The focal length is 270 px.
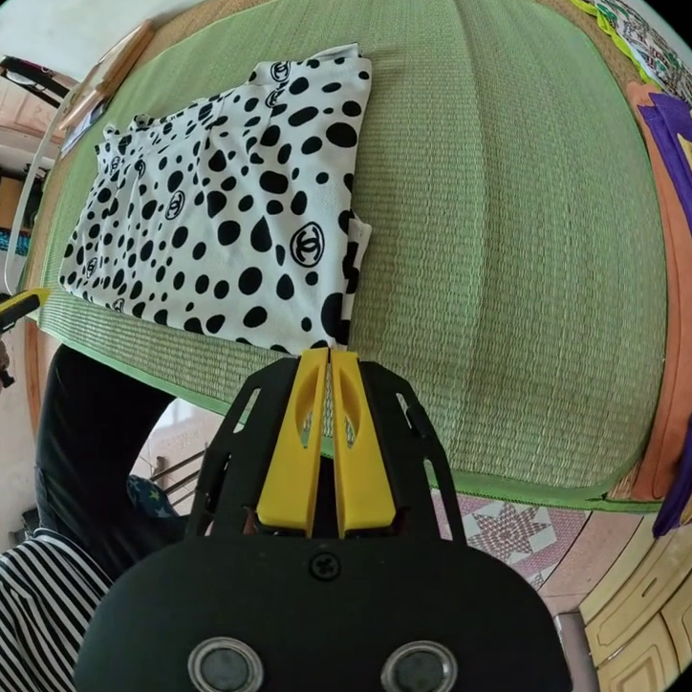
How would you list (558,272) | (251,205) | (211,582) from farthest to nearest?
(251,205), (558,272), (211,582)

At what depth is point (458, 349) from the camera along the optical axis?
194 mm

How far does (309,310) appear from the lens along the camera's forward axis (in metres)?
0.212

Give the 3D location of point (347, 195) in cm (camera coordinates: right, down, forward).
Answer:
(0.3, -12.2, 19.9)

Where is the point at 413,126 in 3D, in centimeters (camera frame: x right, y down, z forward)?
(6.7, -20.5, 20.0)

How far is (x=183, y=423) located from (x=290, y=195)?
1289 mm

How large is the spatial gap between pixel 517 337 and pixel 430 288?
0.078 meters

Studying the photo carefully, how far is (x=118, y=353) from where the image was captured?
0.980ft

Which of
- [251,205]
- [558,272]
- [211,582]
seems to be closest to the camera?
[211,582]

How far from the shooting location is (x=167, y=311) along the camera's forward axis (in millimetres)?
259

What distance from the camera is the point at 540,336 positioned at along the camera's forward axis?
0.178 metres

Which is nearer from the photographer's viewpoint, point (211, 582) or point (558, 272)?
point (211, 582)

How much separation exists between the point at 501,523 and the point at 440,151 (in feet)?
3.194

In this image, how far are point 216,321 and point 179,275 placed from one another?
0.086 metres

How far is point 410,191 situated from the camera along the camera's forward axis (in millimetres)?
203

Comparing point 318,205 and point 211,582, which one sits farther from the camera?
point 318,205

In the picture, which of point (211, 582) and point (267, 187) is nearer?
point (211, 582)

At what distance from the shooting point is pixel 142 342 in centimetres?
28.3

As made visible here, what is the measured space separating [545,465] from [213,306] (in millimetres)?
334

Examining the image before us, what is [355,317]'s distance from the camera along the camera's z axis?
0.707 feet

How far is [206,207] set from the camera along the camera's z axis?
0.828 ft

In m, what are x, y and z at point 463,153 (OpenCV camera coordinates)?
(0.104, -0.168, 0.188)

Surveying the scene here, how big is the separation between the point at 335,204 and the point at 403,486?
0.665 feet
